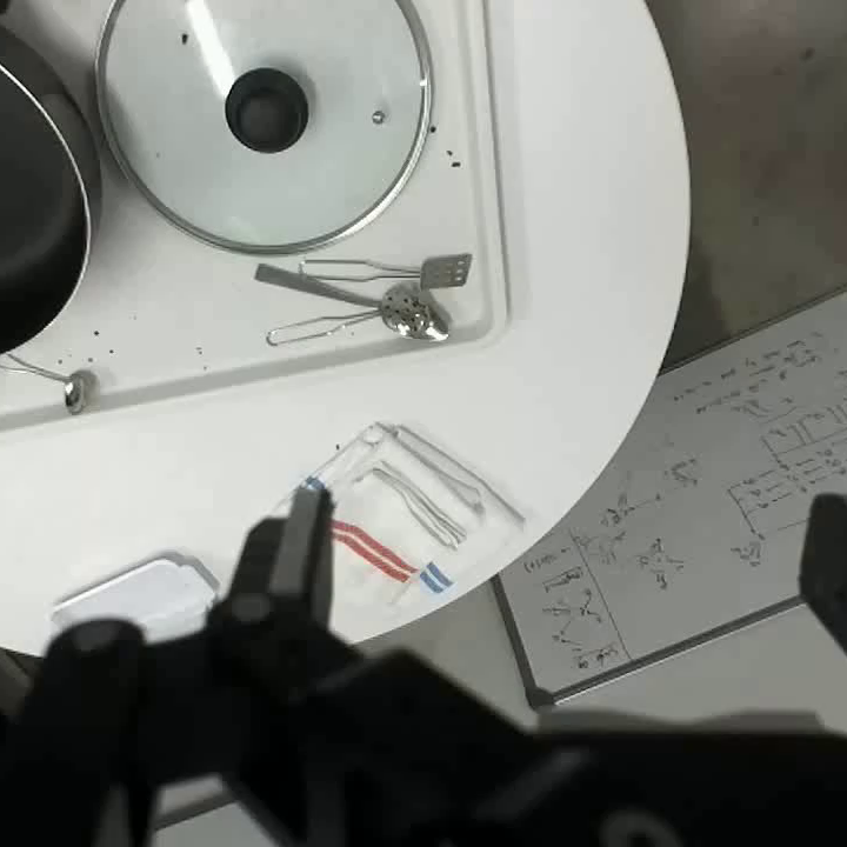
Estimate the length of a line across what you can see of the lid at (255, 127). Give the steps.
True size ≈ 24.2 cm
Edges: (105, 127), (427, 127)
Size in the image = 427 − 105 = 322 px
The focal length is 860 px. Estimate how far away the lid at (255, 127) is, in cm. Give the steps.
Depth = focal length × true size / size in the image = 860 × 24.2 / 322 = 64.6 cm
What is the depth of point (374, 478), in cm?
81.6
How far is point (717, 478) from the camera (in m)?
1.398
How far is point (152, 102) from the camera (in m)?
0.638
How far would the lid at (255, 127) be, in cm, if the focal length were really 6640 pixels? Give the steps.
Depth = focal length × true size / size in the image = 6640 × 24.2 / 322 = 499.0 cm
